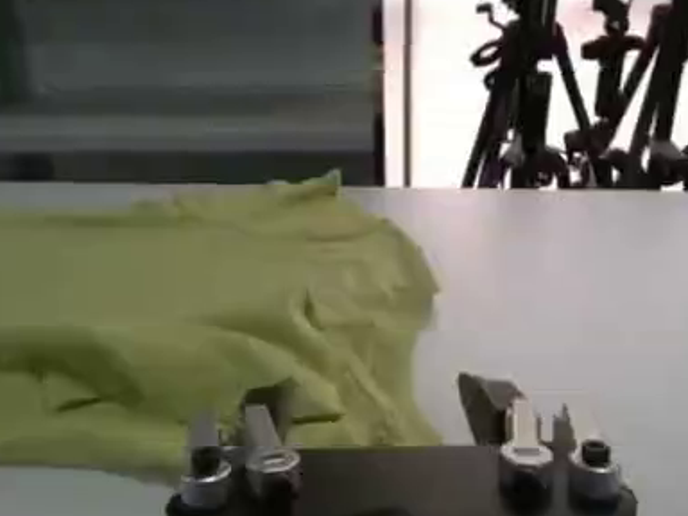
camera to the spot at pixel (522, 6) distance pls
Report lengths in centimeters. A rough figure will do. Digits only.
102

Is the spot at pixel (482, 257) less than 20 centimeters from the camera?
no

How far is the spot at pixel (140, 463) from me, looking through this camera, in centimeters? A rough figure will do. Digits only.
24

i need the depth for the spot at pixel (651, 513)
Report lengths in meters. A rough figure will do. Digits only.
0.21

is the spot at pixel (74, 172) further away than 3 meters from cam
no

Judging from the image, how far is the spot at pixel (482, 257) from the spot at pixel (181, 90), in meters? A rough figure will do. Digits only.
1.12

